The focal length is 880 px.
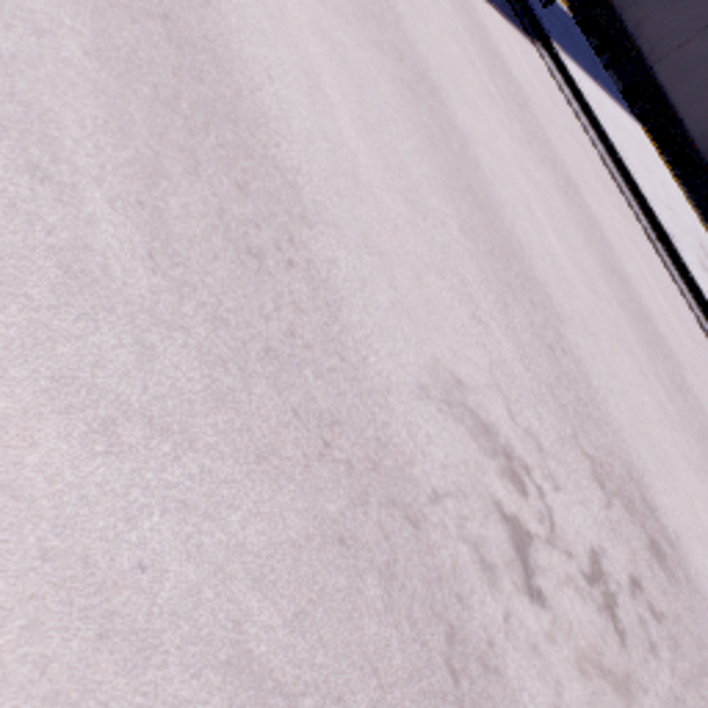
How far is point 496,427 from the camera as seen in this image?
624cm

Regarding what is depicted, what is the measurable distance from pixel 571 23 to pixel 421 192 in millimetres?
16825

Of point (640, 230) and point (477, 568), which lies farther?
point (640, 230)

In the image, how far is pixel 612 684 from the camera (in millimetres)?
5375

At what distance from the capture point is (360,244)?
6288mm

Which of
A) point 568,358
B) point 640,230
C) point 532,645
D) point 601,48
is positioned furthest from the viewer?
point 601,48

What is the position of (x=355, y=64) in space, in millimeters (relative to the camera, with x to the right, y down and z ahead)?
(83, -2686, 8379)

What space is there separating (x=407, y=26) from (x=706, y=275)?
8.67 m

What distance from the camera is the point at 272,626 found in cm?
367

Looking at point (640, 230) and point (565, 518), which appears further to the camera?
point (640, 230)

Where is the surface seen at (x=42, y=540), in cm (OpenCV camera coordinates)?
(-101, 63, 318)

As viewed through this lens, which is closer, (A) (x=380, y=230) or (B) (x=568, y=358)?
(A) (x=380, y=230)

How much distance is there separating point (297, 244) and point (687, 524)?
495 centimetres

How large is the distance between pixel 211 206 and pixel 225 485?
6.09 ft

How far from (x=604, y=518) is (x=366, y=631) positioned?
10.9ft

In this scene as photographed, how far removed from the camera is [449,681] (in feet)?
14.0

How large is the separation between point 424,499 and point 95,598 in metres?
2.24

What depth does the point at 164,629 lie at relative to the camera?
3305mm

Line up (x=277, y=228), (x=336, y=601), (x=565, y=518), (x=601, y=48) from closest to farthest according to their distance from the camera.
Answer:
(x=336, y=601) < (x=277, y=228) < (x=565, y=518) < (x=601, y=48)

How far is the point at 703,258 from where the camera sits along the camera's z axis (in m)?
17.2

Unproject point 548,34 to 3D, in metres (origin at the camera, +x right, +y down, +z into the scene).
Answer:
(4.05, -6.47, 17.61)

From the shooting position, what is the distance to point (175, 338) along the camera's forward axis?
4.27 metres

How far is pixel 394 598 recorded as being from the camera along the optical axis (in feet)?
14.2
